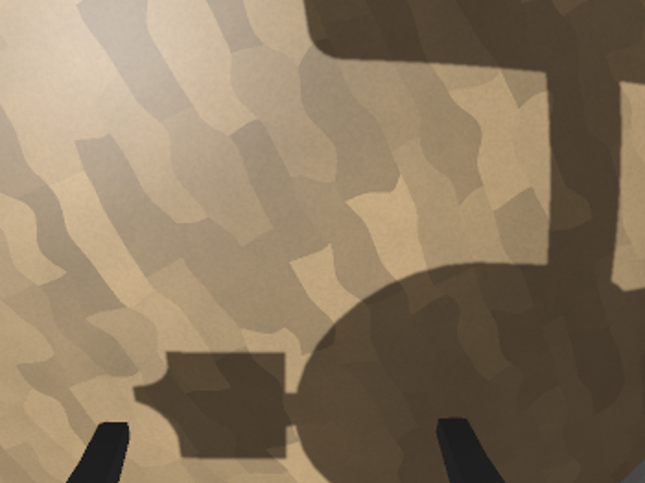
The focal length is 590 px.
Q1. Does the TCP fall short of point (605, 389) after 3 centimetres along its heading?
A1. No.

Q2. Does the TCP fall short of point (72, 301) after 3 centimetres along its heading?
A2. No.

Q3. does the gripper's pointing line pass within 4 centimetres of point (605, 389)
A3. No.

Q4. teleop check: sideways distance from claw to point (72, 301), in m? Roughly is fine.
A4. To line the gripper up with point (72, 301), it needs to move 0.05 metres to the left.

